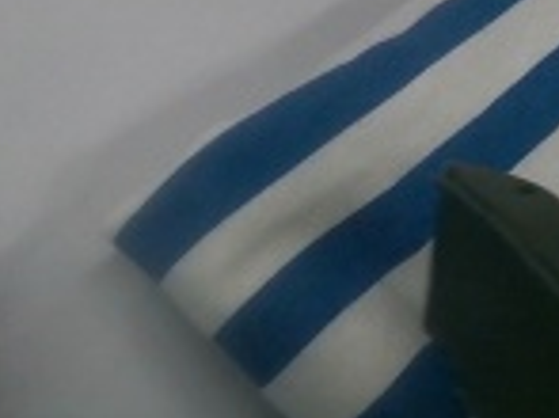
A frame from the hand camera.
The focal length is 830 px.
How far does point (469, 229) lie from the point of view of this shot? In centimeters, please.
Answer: Looking through the camera, point (469, 229) is about 9.5 centimeters away.
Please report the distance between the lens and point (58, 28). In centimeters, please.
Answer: The distance from the camera to point (58, 28) is 13.7 centimeters.
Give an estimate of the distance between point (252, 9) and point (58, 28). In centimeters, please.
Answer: Measured point to point, point (252, 9) and point (58, 28) are 3.7 centimeters apart.
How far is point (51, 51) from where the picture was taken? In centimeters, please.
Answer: Point (51, 51) sits 13.4 centimeters from the camera.
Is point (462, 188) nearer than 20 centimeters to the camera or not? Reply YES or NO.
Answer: YES.
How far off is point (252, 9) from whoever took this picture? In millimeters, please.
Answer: Looking through the camera, point (252, 9) is about 153 millimeters away.
